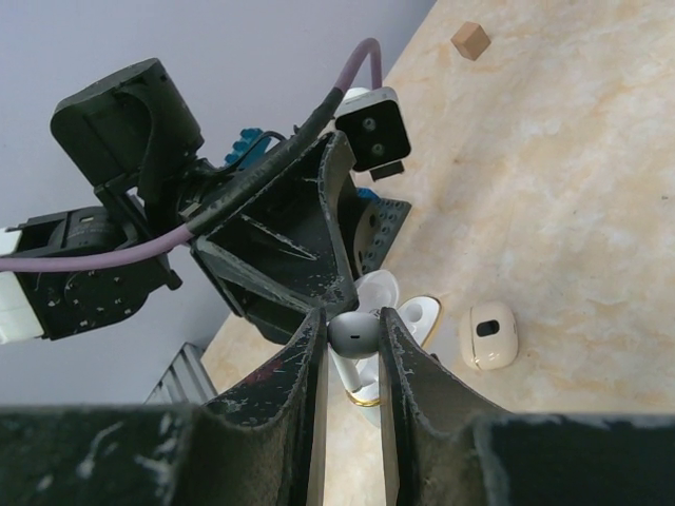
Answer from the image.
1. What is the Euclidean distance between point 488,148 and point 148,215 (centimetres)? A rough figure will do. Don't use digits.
Thirty-four centimetres
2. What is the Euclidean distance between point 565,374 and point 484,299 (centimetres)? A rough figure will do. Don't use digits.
Nine centimetres
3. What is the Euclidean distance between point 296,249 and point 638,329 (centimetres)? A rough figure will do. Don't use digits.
Twenty-four centimetres
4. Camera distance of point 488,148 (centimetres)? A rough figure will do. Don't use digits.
Forty-seven centimetres
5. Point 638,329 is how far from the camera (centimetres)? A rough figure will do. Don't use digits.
Twenty-nine centimetres
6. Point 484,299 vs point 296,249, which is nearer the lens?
Point 296,249
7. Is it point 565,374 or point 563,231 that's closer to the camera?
Point 565,374
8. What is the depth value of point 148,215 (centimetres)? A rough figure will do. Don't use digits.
Thirty centimetres
